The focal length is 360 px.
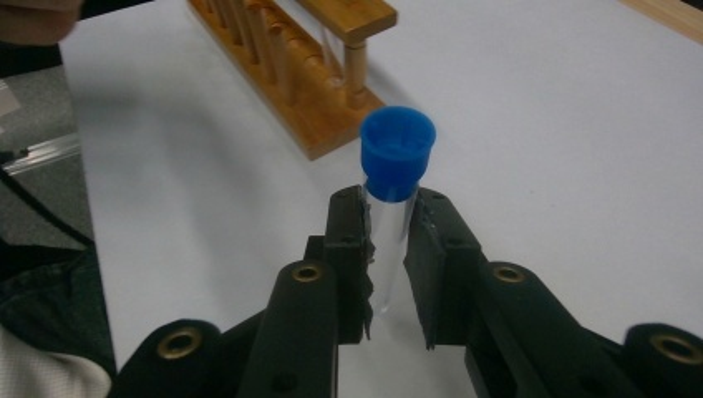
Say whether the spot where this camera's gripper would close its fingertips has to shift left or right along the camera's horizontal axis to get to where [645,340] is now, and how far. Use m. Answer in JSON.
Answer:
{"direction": "right", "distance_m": 0.036}

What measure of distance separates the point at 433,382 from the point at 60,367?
0.775 ft

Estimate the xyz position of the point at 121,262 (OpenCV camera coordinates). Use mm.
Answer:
(-135, 38, 211)

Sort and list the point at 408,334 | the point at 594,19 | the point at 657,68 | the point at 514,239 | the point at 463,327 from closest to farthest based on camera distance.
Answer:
the point at 463,327 → the point at 408,334 → the point at 514,239 → the point at 657,68 → the point at 594,19

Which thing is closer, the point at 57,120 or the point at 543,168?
the point at 543,168

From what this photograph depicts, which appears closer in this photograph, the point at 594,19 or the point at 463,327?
the point at 463,327

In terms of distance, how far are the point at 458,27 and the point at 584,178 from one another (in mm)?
187

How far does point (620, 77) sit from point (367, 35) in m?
0.24

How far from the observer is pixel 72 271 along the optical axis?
28.8 centimetres

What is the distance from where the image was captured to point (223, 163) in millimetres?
251

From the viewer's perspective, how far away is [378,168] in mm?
71

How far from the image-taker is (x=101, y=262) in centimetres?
21.1

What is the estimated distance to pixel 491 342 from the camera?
6.9 cm

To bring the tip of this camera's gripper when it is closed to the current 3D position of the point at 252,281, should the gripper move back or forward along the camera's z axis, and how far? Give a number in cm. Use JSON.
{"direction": "forward", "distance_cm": 9.1}

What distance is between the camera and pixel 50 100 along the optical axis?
1267 mm

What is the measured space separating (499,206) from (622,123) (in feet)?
0.43

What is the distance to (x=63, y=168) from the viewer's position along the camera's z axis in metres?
1.10

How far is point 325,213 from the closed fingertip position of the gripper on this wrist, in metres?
0.12

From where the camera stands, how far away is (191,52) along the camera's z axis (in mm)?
322

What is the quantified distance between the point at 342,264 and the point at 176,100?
10.59 inches

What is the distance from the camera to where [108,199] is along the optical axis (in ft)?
0.77

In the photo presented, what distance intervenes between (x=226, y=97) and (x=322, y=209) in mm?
135

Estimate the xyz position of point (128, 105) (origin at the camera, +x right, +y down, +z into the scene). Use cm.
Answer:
(-17.7, -7.4, 28.5)

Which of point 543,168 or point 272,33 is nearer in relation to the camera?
point 272,33

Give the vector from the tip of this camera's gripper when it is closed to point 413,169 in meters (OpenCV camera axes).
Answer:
(0.003, -0.012, -0.042)

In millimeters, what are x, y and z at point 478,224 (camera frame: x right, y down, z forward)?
(78, 16, 222)

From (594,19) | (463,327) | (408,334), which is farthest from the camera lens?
(594,19)
